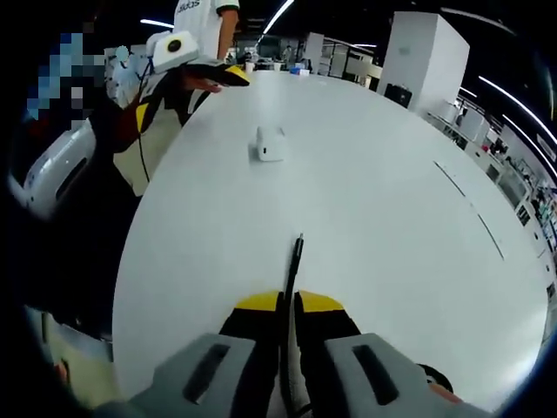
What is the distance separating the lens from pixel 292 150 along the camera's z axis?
26.5cm

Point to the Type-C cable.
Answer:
(294,261)

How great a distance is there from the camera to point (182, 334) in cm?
9.1

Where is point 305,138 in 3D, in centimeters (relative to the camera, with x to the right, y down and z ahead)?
(2.9, -12.8, 29.9)

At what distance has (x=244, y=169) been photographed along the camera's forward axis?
22.0 centimetres

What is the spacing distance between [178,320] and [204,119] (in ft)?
1.26

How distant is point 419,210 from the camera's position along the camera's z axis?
0.21 meters

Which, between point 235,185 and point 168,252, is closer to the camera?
point 168,252

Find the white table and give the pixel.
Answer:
(365, 174)

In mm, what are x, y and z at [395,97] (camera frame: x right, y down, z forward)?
(1639, -1750, 2057)

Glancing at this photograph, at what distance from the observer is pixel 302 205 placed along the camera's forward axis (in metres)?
0.19

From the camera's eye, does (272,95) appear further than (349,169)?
Yes

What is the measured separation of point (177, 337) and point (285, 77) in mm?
1271

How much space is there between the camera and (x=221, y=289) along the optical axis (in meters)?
0.12

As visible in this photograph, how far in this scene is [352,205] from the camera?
0.20 m

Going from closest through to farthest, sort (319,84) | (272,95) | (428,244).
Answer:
(428,244) → (272,95) → (319,84)

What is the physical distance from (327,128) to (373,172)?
158 mm

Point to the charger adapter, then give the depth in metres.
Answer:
(270, 144), 0.218 metres

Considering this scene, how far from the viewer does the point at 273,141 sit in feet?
0.71

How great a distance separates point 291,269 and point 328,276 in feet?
0.10
